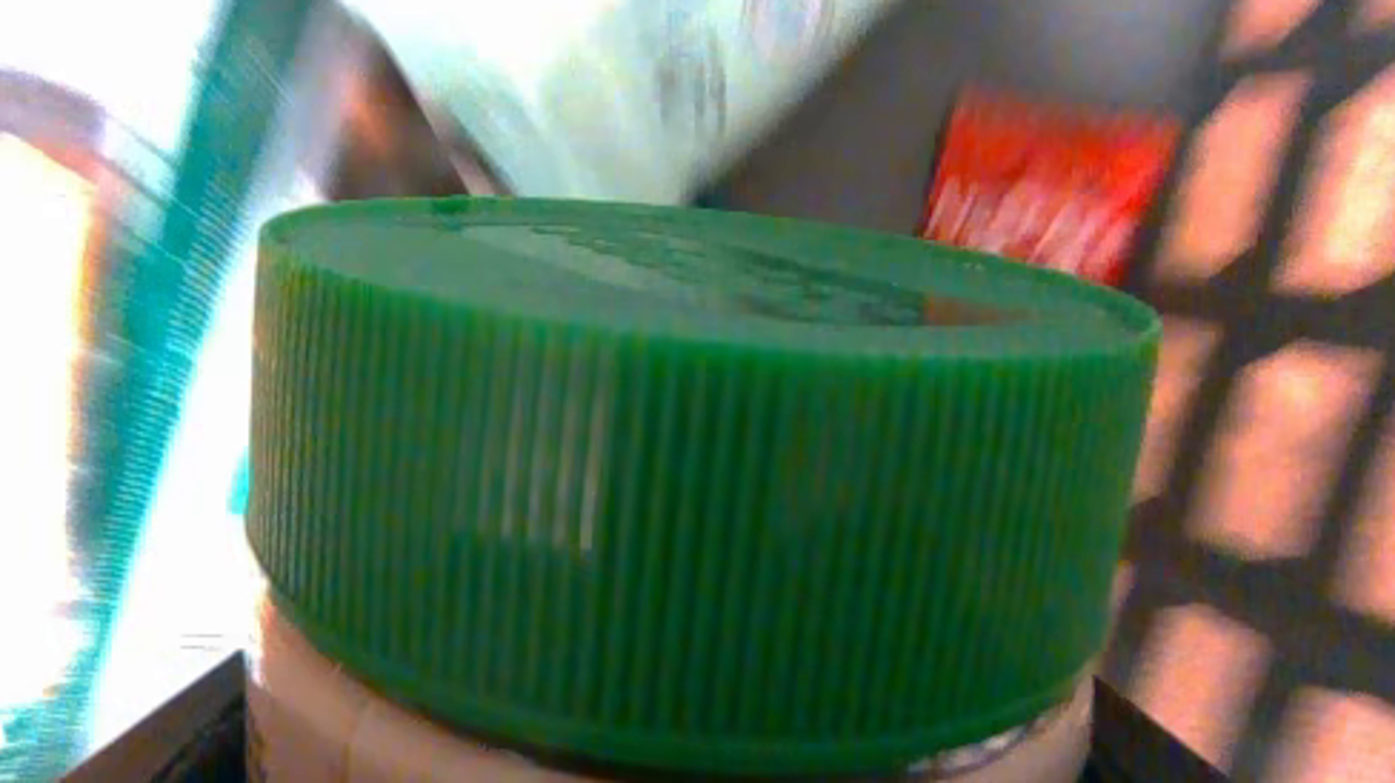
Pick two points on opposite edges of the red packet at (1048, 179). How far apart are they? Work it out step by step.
Real span ≈ 3.3 cm
Endpoints: (940, 152), (1148, 204)
Apparent span = sqrt((1148 - 940)^2 + (204 - 152)^2) = 214 px
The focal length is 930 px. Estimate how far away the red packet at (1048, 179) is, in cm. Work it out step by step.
Depth = focal length * real span / apparent span = 930 * 3.3 / 214 = 14.3 cm
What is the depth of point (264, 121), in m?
0.14
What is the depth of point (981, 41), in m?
0.15
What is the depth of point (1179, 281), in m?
0.14
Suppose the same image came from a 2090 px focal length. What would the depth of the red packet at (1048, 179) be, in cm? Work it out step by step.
Depth = focal length * real span / apparent span = 2090 * 3.3 / 214 = 32.2 cm
